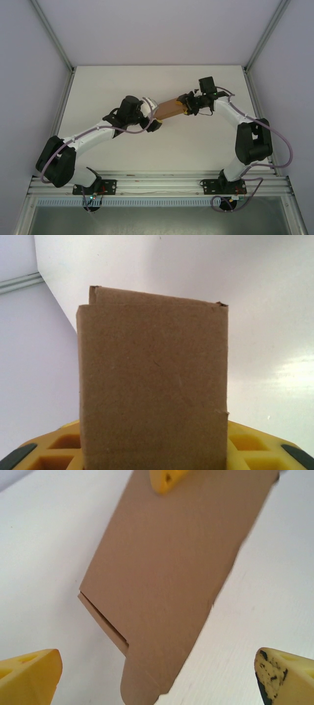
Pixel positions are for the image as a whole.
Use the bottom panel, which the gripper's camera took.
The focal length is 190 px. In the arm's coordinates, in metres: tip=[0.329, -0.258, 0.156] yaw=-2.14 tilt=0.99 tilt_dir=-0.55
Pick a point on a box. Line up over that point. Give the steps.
Box: at (171, 572)
Spot straight below the gripper: (162, 682)
Error right in the image ~ 0.008 m
Error up in the image ~ 0.051 m
Image right, in the arm's axes = (cos(yaw), sin(yaw)) = (cos(-2.14), sin(-2.14)) = (-0.539, -0.842)
Image up, in the arm's axes = (-sin(yaw), cos(yaw)) = (0.842, -0.539)
Move = error right * image right + error up * image up = 0.008 * (-0.539, -0.842) + 0.051 * (0.842, -0.539) = (0.039, -0.034) m
New position = tip + move = (0.329, -0.258) + (0.039, -0.034) = (0.368, -0.292) m
Length of the move = sqrt(0.039**2 + (-0.034)**2) = 0.052 m
Lined up already (within 0.02 m)? 0.052 >= 0.02, so no
